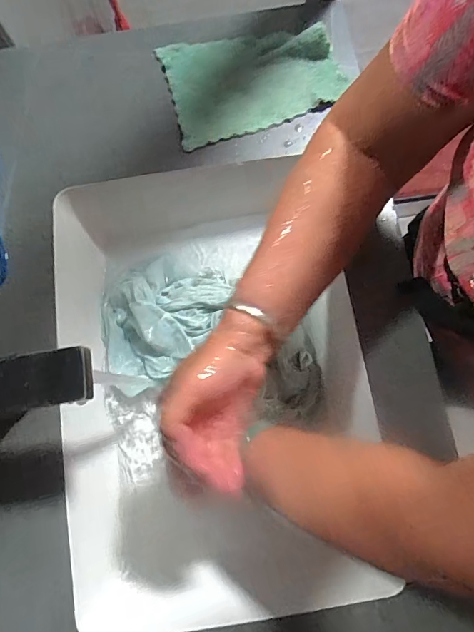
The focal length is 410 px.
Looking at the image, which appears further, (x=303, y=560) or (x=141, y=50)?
(x=141, y=50)

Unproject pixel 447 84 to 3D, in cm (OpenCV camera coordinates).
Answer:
(13.8, -15.2, 26.6)

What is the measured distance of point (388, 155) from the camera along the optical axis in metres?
0.349

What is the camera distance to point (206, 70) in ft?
1.676

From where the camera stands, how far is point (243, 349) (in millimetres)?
363

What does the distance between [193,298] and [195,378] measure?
0.209 meters

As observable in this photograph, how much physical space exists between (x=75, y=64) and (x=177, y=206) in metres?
0.218

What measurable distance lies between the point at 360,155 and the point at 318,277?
0.110m

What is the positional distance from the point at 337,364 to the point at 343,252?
0.183 metres

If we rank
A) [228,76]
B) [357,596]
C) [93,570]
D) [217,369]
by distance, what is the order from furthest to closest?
[228,76], [93,570], [357,596], [217,369]

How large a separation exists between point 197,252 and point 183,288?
2.47 inches

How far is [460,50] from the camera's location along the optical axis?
24.9 cm

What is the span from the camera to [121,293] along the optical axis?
53.3 centimetres

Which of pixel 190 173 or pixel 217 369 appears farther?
pixel 190 173

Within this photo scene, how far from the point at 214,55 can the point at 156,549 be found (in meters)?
0.621

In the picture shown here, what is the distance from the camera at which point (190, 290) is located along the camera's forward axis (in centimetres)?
54.7

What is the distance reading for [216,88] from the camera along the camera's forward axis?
506mm

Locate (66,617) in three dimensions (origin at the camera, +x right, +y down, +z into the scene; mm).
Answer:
(-172, 305, 411)

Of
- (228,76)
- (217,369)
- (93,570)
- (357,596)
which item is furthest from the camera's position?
(228,76)

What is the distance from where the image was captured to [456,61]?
9.99 inches

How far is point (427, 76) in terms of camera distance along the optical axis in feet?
0.891

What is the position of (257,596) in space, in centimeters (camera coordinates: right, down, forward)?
(2.1, 29.3, 42.4)

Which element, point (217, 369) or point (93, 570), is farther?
point (93, 570)
